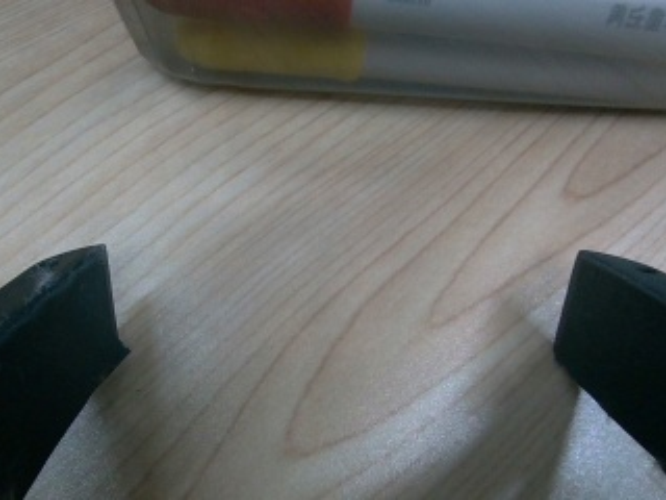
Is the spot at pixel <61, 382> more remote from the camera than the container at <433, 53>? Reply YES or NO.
NO
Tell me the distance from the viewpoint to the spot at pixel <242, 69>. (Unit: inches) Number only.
5
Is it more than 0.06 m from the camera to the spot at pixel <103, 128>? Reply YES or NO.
YES
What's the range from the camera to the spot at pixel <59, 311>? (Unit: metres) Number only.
0.06
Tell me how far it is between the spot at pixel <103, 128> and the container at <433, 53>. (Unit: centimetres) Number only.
9
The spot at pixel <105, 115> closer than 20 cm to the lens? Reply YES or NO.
YES
